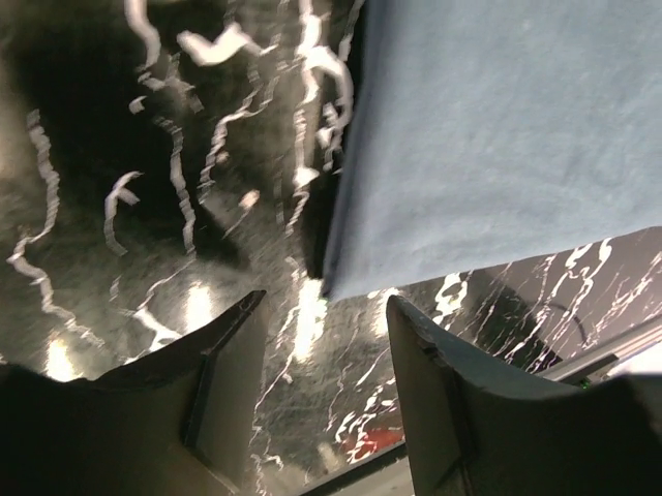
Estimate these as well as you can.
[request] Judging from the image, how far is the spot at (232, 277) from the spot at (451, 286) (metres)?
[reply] About 0.136 metres.
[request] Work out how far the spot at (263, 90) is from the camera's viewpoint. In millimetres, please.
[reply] It's 117 millimetres away.
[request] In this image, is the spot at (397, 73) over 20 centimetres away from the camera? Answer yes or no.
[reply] No.
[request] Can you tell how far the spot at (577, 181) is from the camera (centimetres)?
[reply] Looks like 18.8 centimetres.
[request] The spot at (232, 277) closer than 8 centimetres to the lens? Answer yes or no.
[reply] No.
